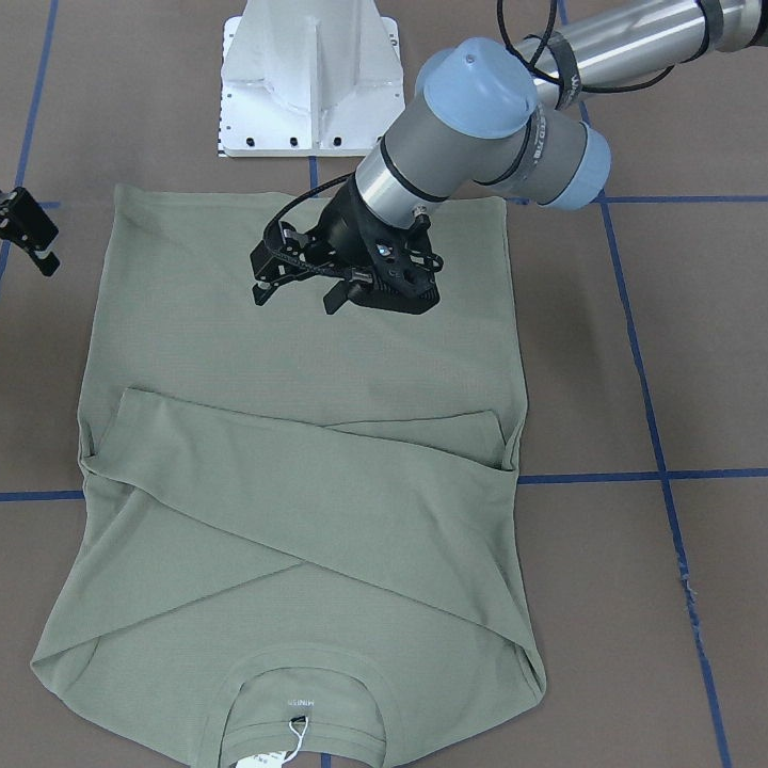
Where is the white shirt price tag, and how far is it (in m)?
(267, 758), 0.714 m
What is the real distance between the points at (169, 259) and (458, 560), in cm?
52.2
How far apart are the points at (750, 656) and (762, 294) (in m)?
0.465
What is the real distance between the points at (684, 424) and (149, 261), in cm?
69.4
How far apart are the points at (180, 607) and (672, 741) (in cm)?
51.4
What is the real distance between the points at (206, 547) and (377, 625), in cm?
20.1
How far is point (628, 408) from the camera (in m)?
0.890
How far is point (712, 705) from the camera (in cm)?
75.5
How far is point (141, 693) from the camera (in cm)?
73.1
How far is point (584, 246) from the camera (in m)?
0.991
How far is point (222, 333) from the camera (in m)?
0.909
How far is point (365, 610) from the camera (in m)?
0.777
